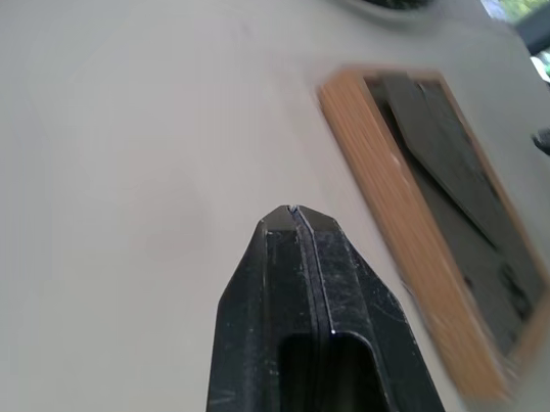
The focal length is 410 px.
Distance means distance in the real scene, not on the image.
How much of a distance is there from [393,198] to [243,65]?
10.1cm

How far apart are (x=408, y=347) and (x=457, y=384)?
17.6 cm

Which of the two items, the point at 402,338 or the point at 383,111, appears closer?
the point at 402,338

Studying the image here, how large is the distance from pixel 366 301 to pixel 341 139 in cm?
16.4

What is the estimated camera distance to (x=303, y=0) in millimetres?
250

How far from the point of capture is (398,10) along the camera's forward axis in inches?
12.89

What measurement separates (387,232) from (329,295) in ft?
0.52

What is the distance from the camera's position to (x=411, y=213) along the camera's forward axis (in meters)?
0.21

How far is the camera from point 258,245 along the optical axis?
7.6cm

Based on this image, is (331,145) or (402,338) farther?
(331,145)

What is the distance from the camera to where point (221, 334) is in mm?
63

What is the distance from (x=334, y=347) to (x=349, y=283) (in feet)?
0.04

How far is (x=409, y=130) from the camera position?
22.3 centimetres

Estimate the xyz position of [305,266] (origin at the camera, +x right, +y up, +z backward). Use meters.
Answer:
(0.005, -0.010, -0.069)

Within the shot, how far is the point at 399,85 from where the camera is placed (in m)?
0.24

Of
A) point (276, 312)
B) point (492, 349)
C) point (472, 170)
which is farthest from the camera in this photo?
point (472, 170)

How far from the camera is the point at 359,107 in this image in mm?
210

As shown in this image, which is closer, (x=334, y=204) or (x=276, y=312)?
(x=276, y=312)

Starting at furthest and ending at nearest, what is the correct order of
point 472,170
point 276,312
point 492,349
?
1. point 472,170
2. point 492,349
3. point 276,312

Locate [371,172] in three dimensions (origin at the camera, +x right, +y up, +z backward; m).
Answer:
(0.051, 0.018, -0.214)

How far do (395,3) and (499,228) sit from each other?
0.585ft

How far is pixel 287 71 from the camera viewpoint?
0.22 m

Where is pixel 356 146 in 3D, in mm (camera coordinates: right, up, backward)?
(43, 32, -216)
